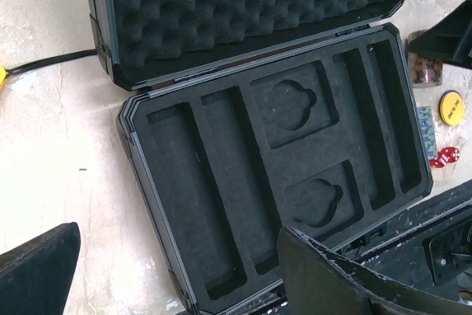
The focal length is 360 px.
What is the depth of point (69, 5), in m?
0.315
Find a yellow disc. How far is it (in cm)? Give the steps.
Location: (451, 109)
Edge pixels: (452, 91), (452, 124)
Span in pixels = 124 - 91 = 33 px
Real span: about 4.9 cm
Depth = focal length * real span / span in pixels = 360 * 4.9 / 33 = 53.5 cm
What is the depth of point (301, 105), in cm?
37.3
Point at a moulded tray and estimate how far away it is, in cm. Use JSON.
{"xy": [274, 145], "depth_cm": 34.9}
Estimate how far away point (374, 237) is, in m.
0.464
